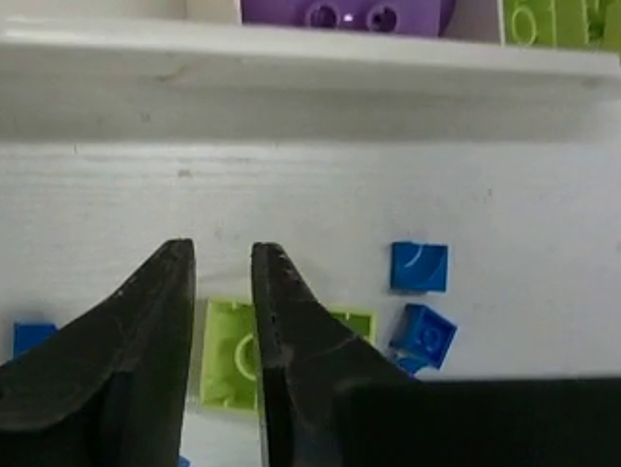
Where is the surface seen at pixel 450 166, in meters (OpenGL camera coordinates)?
(0.049, 0.024, -0.264)

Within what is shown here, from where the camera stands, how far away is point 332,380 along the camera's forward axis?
0.08 meters

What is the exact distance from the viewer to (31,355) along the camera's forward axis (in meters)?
0.09

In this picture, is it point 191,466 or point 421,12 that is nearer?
point 421,12

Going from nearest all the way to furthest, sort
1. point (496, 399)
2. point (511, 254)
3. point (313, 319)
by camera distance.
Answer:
1. point (496, 399)
2. point (313, 319)
3. point (511, 254)

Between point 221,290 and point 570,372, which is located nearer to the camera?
point 221,290

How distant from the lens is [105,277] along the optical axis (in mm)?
205

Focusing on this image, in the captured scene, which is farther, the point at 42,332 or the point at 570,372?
the point at 570,372

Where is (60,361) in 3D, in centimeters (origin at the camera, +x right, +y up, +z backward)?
(-2.9, -1.5, -8.5)

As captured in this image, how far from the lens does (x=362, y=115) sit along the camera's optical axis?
24.6cm

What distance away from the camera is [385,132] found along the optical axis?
0.25 metres

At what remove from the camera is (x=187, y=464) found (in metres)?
0.21

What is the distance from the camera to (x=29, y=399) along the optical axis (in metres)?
0.07

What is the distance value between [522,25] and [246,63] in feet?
0.39

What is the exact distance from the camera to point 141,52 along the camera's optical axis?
0.493ft

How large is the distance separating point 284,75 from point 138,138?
0.152 feet

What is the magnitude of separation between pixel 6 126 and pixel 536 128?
0.621 ft

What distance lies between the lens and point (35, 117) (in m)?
0.20

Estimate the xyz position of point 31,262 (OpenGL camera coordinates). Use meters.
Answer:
(-0.075, -0.008, -0.196)

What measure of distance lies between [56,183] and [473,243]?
145 mm

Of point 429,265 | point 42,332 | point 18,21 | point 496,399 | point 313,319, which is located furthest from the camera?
point 429,265

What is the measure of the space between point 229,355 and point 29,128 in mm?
84
